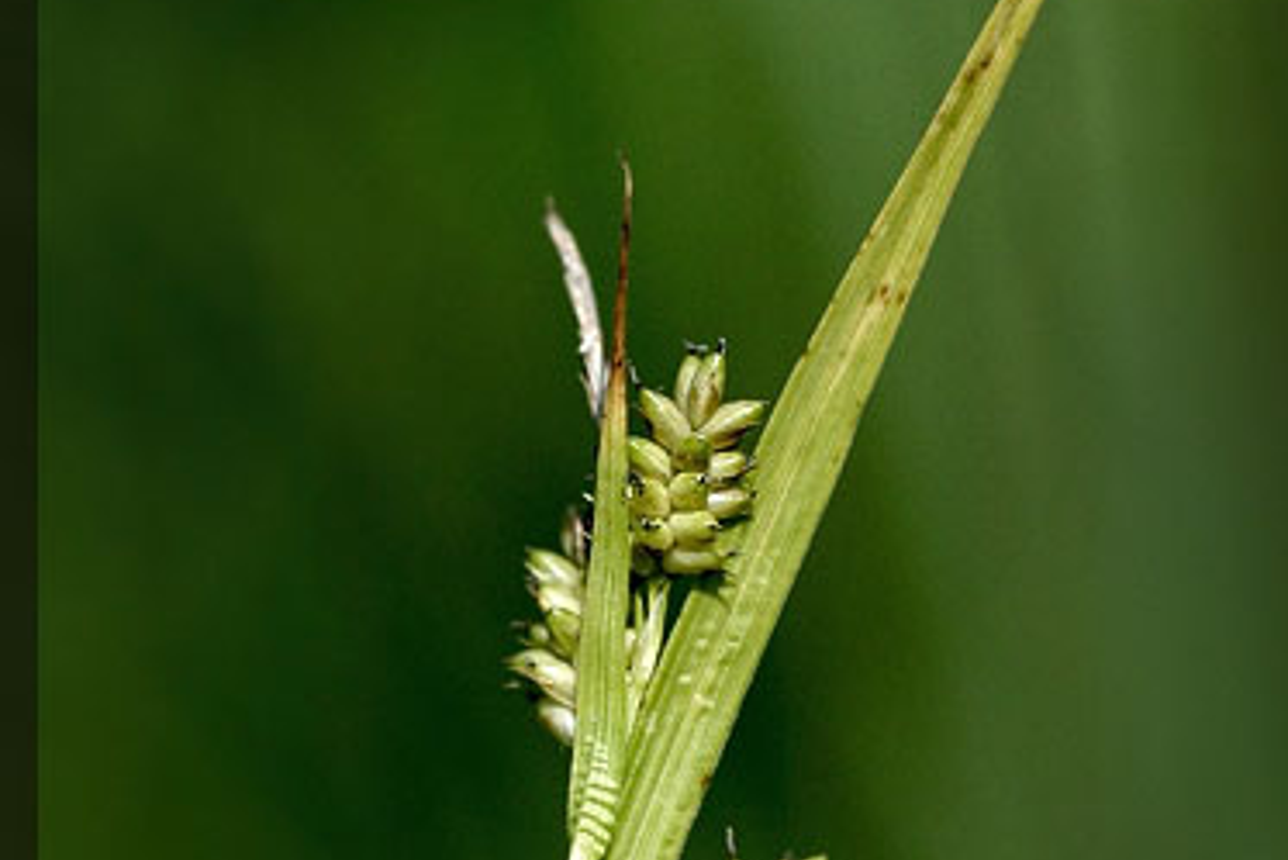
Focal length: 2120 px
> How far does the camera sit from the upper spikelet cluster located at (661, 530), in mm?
85 millimetres
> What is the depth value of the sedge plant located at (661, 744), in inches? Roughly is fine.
3 inches
